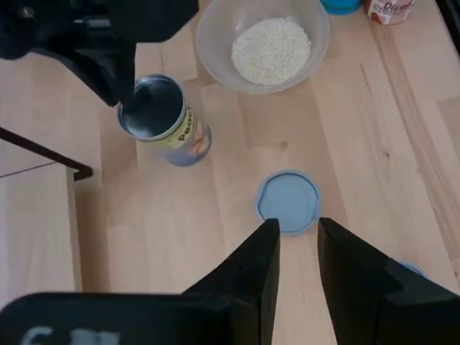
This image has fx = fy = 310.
**Is the low blue-lidded can at 160,120 leftwards compared to the claw?**
Yes.

**Let me know the depth of the low blue-lidded can at 160,120. Measure in cm.**
29.6

